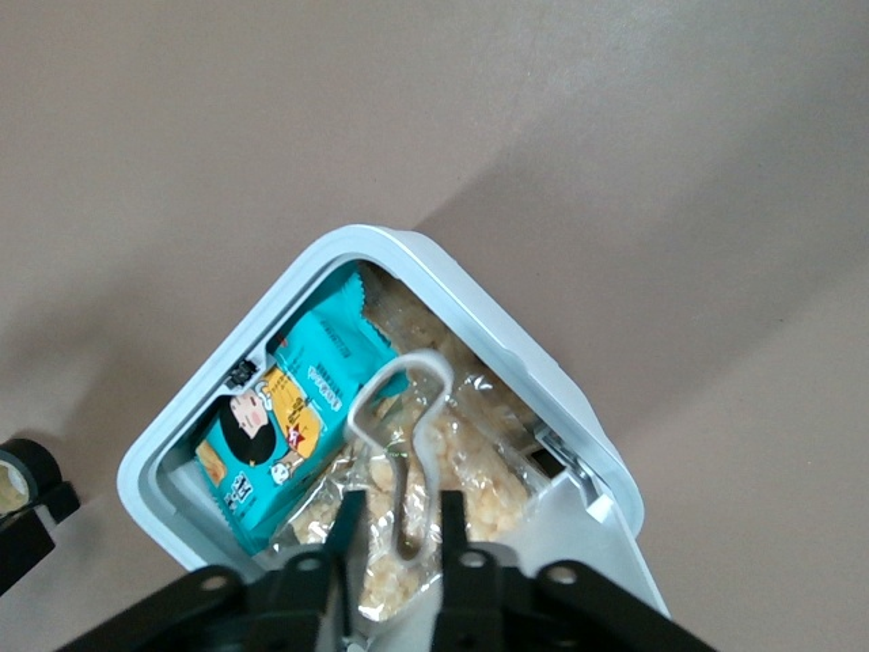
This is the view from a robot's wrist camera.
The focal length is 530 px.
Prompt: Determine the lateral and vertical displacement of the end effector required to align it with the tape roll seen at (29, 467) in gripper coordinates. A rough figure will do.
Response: Go 0.25 meters to the left and 0.05 meters down.

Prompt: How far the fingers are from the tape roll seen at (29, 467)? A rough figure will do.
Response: I estimate 0.30 meters.

